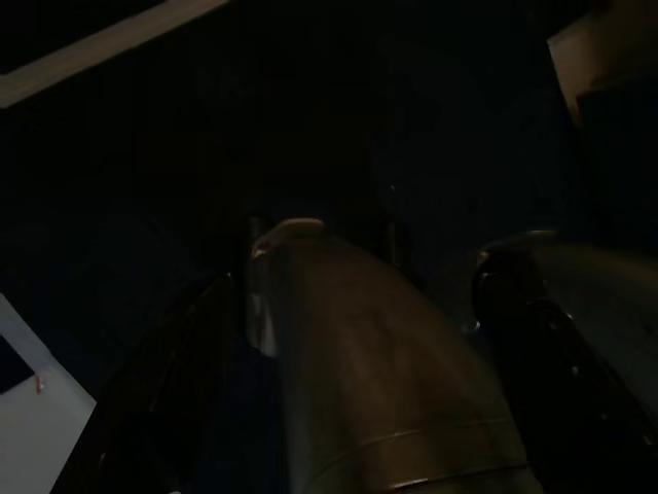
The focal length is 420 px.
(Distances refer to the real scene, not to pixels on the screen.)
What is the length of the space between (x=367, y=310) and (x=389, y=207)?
20.20 inches

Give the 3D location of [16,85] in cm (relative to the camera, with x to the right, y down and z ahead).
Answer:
(-37.9, -19.1, 49.3)

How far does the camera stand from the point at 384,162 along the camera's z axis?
2.138 ft

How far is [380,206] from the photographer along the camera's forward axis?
2.153 ft

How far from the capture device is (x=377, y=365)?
0.441ft

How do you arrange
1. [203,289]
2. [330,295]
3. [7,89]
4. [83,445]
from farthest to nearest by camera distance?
[7,89]
[330,295]
[203,289]
[83,445]

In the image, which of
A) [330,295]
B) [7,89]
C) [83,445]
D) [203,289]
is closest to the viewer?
[83,445]

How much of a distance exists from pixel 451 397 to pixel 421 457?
0.062 feet

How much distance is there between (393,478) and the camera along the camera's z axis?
0.341 ft

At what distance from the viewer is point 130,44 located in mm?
524

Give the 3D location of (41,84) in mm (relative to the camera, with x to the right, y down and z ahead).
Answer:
(-356, -196, 502)

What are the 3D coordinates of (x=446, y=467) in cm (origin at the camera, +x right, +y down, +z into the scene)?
(3.0, 5.8, 10.6)

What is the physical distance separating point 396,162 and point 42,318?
0.557 metres

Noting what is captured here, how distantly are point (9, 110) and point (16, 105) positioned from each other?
10 mm

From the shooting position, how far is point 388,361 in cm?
13.6

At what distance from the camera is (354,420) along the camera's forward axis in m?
0.120

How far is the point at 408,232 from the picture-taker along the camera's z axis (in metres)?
0.678

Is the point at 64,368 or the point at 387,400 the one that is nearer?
the point at 387,400

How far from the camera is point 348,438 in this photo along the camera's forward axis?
0.377ft

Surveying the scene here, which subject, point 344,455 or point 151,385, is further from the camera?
point 344,455

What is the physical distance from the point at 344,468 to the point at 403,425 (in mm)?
22

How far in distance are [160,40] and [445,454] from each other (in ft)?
1.937
